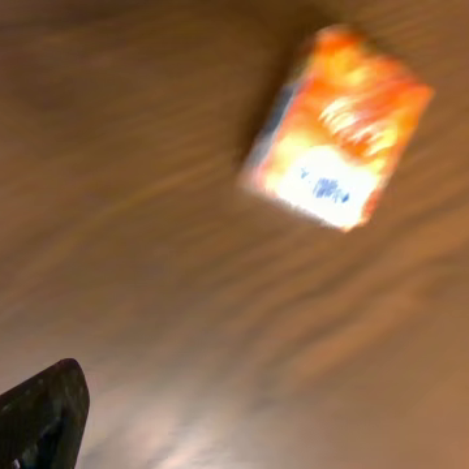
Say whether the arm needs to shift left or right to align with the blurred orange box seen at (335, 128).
right
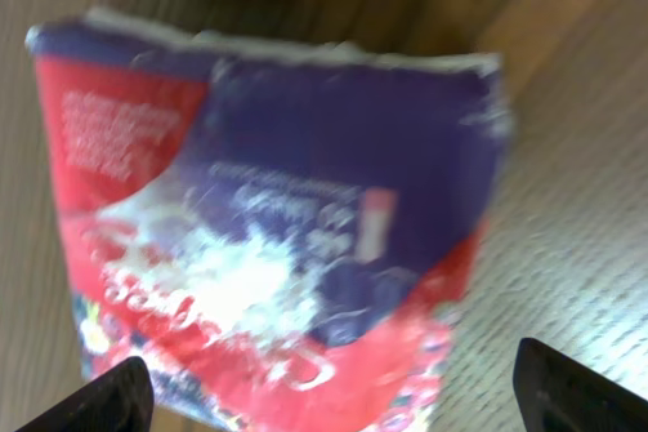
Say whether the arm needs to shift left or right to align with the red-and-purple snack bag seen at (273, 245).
left
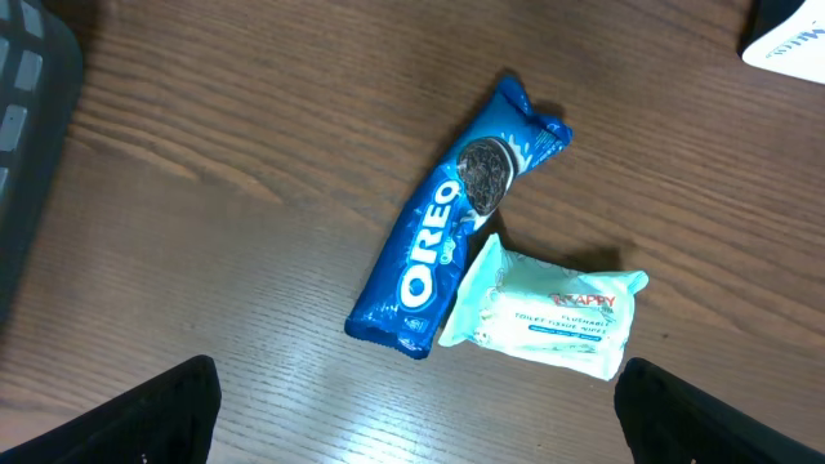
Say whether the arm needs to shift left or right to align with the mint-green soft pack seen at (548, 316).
right
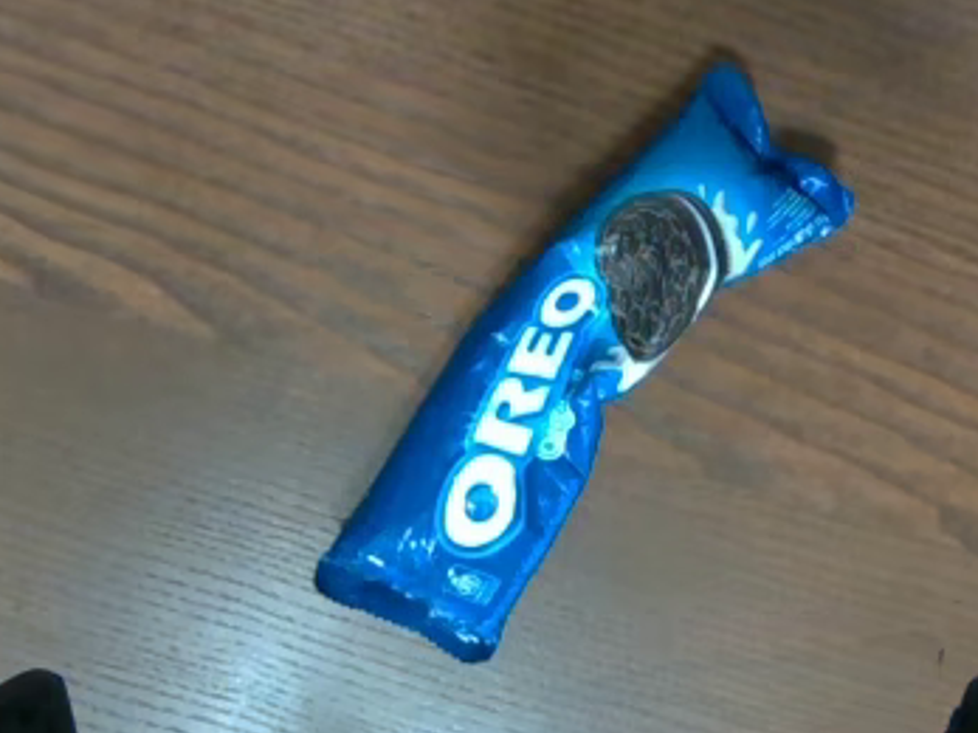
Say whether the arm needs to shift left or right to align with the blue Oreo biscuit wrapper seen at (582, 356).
right
